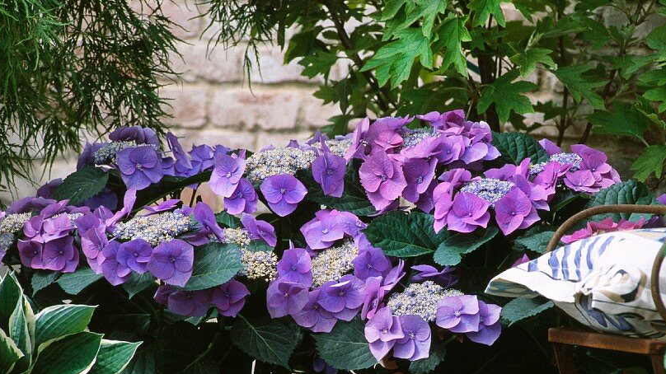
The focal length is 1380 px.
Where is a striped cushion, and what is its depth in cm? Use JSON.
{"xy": [626, 282], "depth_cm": 191.5}
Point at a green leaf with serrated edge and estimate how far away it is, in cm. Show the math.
Position in the image: (404, 234)
Opposite edges: (364, 231), (445, 237)
Apparent span = sqrt((445 - 364)^2 + (237 - 231)^2) = 81 px
Physical span ≈ 13.6 cm
Depth = focal length * physical span / apparent span = 1380 * 13.6 / 81 = 231.7 cm
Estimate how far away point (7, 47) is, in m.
2.299
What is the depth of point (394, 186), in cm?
236.6
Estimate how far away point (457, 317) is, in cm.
220.9
